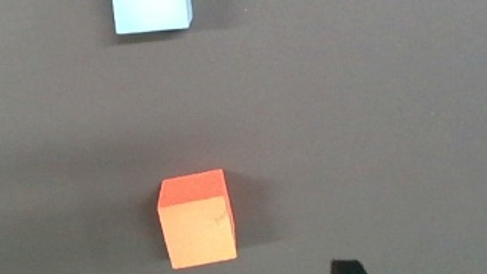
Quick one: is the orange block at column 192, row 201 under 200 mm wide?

yep

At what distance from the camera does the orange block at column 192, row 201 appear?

roughly 520 mm

